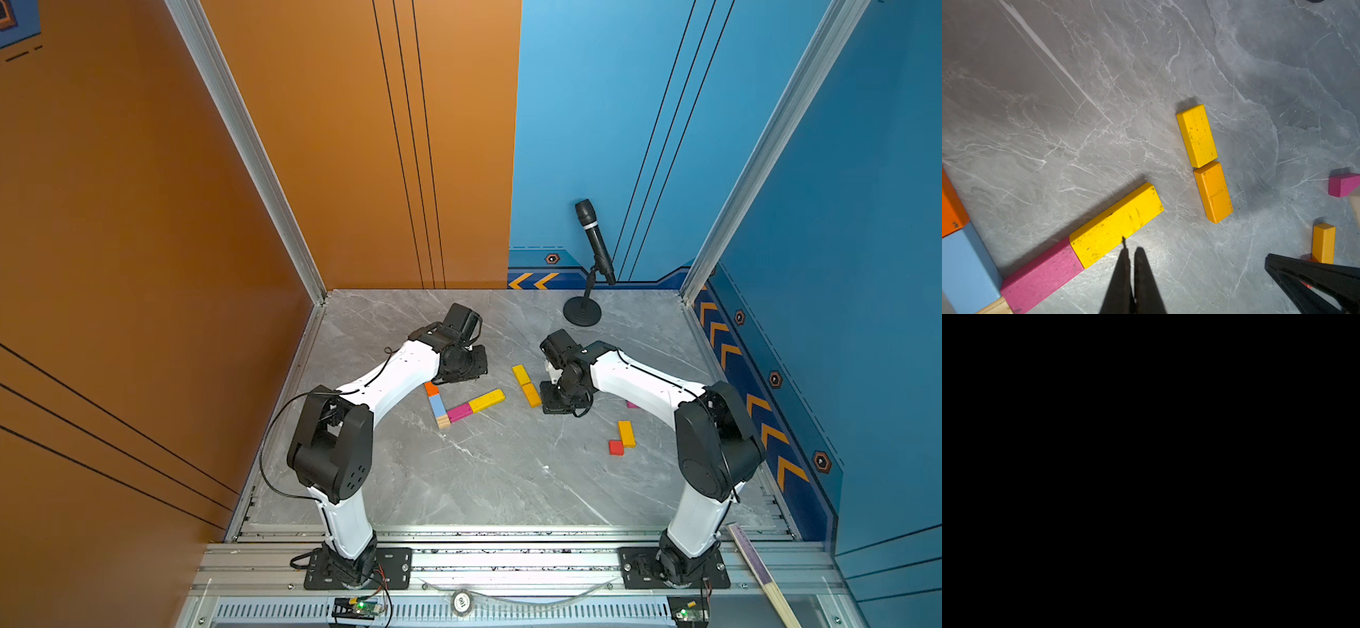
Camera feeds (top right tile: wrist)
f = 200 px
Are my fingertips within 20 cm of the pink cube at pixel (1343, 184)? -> nope
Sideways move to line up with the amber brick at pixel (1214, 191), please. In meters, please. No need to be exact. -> Just about 0.09 m right.
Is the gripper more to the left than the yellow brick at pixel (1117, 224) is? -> nope
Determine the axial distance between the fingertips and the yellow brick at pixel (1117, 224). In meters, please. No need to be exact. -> About 0.08 m, forward only.
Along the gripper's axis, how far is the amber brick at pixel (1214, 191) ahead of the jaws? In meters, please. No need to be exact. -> Approx. 0.12 m.
